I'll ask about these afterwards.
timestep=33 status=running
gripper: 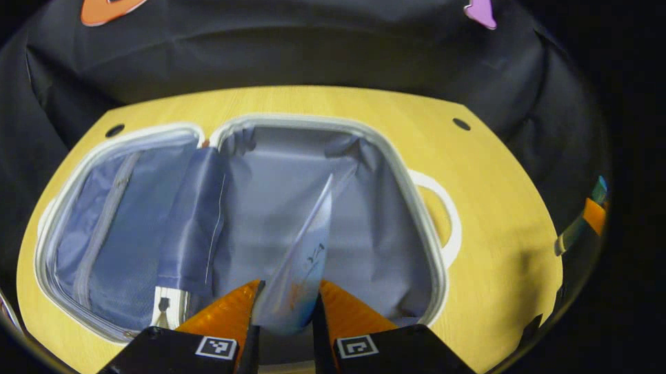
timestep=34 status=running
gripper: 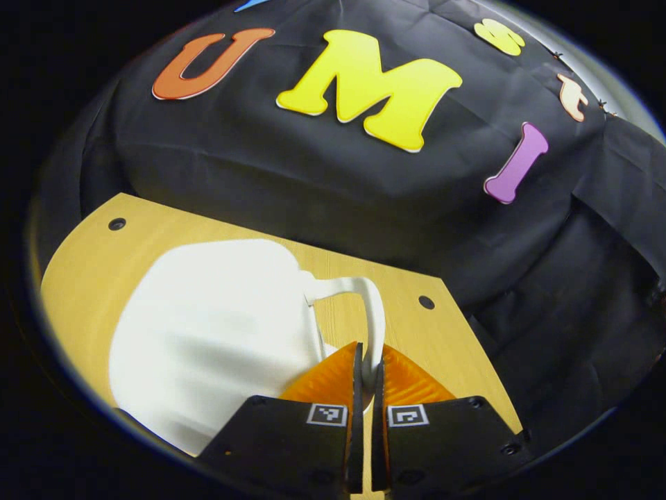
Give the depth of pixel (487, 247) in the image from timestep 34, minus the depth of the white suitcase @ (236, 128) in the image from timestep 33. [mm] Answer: 349 mm.
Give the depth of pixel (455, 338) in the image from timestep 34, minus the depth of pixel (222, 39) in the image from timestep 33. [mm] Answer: 112 mm.
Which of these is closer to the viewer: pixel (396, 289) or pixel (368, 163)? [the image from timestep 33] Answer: Pixel (396, 289).
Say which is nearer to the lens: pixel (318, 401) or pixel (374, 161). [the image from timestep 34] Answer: Pixel (318, 401).
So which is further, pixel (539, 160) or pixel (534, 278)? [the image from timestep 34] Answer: Pixel (534, 278).
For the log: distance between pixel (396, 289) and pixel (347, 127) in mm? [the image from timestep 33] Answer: 209 mm.
